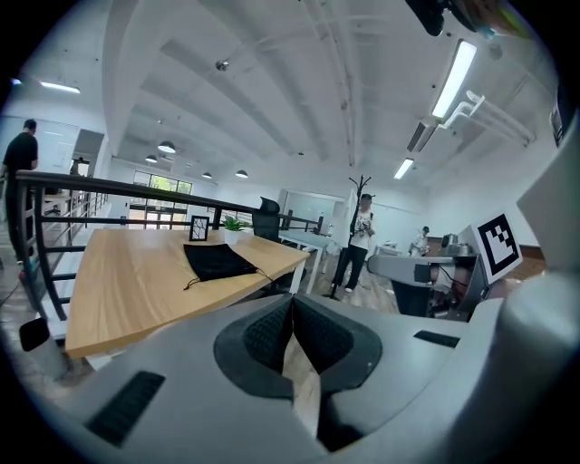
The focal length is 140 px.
The spot at pixel column 258, row 166 or the spot at pixel column 214, row 283: which one is farther away from the camera?
Answer:
the spot at pixel column 258, row 166
Who's farther from the camera here, the spot at pixel column 347, row 129 or the spot at pixel column 382, row 190?
Answer:
the spot at pixel column 382, row 190
Compute the depth of the spot at pixel column 281, row 158 in camera coordinates. Answer in feet.
Answer:
18.7 feet
How much distance separates the camera from the spot at pixel column 241, row 140 (feet)?
Answer:
14.7 feet
How far into the scene is the spot at pixel column 180, row 125, counting from the camera (feet)?
Answer:
10.4 feet
